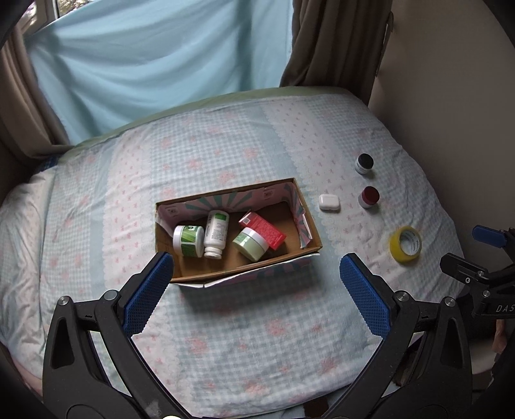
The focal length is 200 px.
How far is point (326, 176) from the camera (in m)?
0.560
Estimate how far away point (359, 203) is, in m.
0.516
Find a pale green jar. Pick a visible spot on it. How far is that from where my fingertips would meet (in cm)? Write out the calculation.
Where the fingertips would meet: pixel (258, 251), depth ~ 13.1 cm
Pale green jar: pixel (251, 243), depth ~ 40.2 cm
Forward = object depth - fingertip depth = 40.2 - 13.1 = 27.1 cm
Right of the fingertips ~ -1.4 cm
Down from the fingertips ~ 5.6 cm
Distance = sqrt(forward**2 + right**2 + down**2) = sqrt(27.1**2 + (-1.4)**2 + 5.6**2) = 27.7 cm
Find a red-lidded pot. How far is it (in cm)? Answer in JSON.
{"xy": [369, 197], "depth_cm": 48.6}
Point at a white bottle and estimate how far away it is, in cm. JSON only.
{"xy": [216, 233], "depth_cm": 43.0}
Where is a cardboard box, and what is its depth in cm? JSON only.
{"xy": [314, 231], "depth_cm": 38.0}
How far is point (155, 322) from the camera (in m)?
0.351
